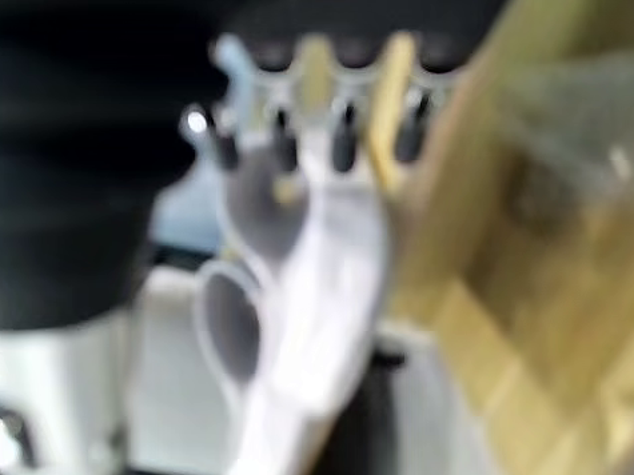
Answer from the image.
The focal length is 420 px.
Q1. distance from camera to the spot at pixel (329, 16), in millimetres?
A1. around 74 mm

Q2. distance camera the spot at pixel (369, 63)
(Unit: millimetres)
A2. around 92 mm

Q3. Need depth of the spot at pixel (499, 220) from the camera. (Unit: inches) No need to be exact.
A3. around 20 in

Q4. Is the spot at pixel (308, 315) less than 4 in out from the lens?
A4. no

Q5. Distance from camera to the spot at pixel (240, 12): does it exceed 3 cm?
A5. yes

